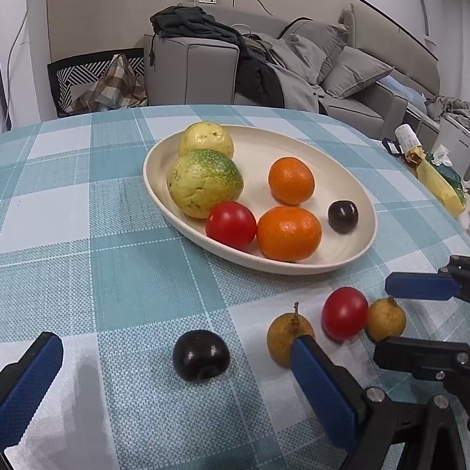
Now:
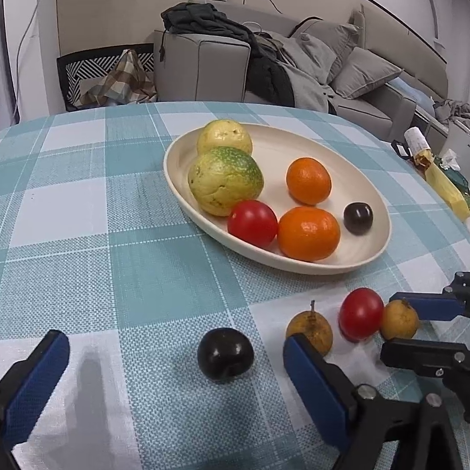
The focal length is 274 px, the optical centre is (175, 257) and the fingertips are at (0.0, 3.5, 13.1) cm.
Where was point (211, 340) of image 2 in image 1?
[186, 342]
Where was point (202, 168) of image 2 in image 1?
[180, 171]
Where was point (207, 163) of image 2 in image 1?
[184, 166]
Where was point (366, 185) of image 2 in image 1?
[352, 183]
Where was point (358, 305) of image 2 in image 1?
[341, 305]
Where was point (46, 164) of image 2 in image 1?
[33, 171]
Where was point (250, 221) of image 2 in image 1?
[227, 222]
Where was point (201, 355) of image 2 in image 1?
[176, 358]
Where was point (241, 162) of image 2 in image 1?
[219, 164]
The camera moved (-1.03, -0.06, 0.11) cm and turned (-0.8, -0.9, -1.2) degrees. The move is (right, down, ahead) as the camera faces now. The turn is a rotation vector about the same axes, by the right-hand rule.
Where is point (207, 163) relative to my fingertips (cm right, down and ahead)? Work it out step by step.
In image 1: (184, 166)
Lens distortion: small
With the camera's turn undone = (184, 166) rotated by (0.8, 0.9, 1.2) degrees = (190, 162)
Parallax in x = 190 - 207 = -17 px
Pixels from centre = 190 - 175 = 15 px
Depth = (focal length · move right - pixels from centre · move ahead) / parallax = (274 · (-1.03) - 15 · 0.11) / (-17) = (-282.22 - 1.65) / (-17) = -283.87 / (-17) = 16.7 cm
Right of the camera ≈ 2.0 cm
Down from the camera ≈ -6.0 cm
From the fingertips = (right, down, depth) - fingertips = (2.0, -6.0, 16.7) - (0.0, 3.5, 13.1) = (2.0, -9.5, 3.6) cm
Is that point where the fingertips would close? no
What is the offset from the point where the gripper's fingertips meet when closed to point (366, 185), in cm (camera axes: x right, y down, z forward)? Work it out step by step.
In image 1: (352, 183)
Lens distortion: too large to triangulate
Estimated depth ≈ 20.7 cm
Right of the camera ≈ 18.2 cm
Down from the camera ≈ -6.8 cm
From the fingertips = (right, down, depth) - fingertips = (18.2, -6.8, 20.7) - (0.0, 3.5, 13.1) = (18.2, -10.3, 7.6) cm
Is that point where the fingertips would close? no
